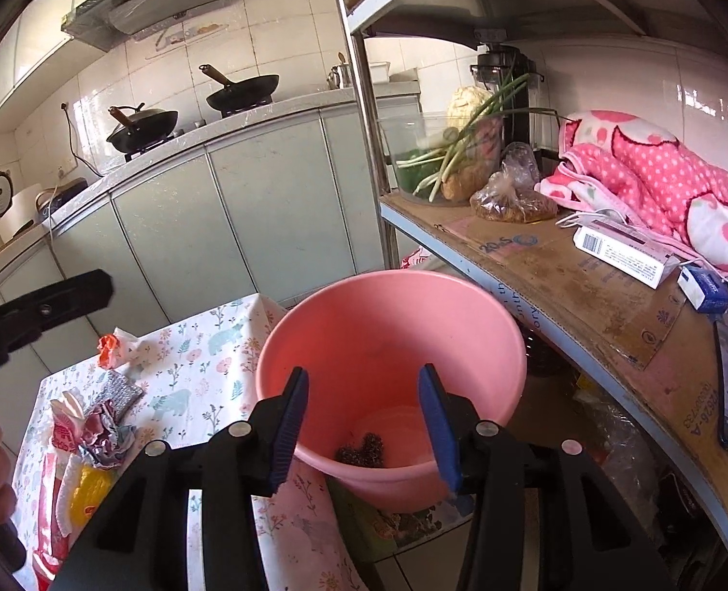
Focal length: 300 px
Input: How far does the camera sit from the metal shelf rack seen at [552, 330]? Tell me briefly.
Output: Approximately 239 millimeters.
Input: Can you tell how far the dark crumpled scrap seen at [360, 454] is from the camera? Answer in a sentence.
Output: That's 333 millimeters.
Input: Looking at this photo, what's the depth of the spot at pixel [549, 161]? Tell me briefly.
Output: Around 501 millimeters.
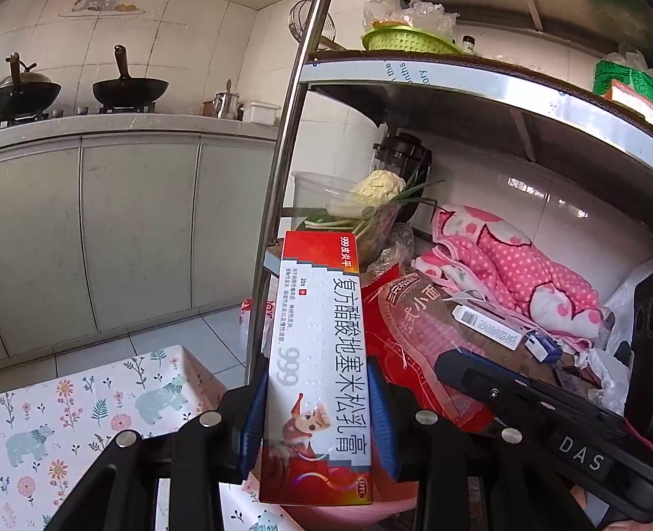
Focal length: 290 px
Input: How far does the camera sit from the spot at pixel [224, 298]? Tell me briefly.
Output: Approximately 1152 millimeters.
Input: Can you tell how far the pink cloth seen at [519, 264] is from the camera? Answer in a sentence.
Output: That's 499 millimeters.
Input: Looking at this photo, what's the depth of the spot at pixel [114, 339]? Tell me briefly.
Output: Around 833 millimeters.
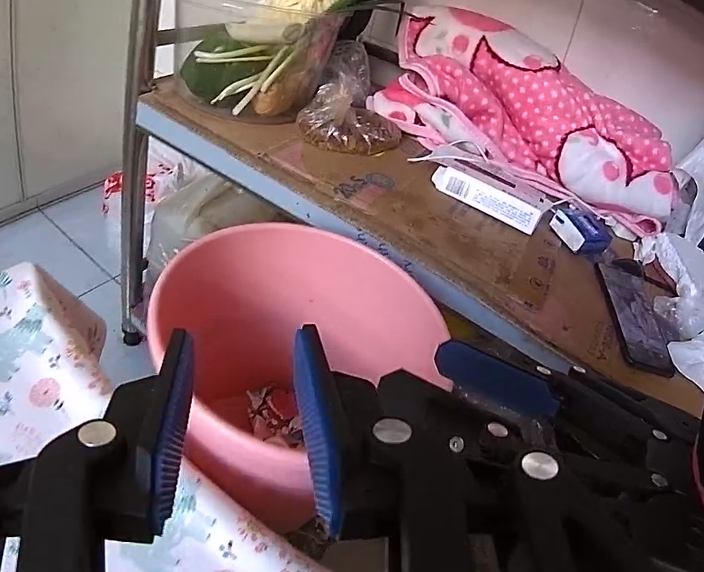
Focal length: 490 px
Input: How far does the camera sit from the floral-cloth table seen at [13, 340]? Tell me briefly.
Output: Approximately 279 millimeters.
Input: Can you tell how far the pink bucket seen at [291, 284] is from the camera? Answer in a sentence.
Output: That's 445 millimeters.
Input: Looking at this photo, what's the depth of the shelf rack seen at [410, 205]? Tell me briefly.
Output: Around 489 millimeters.
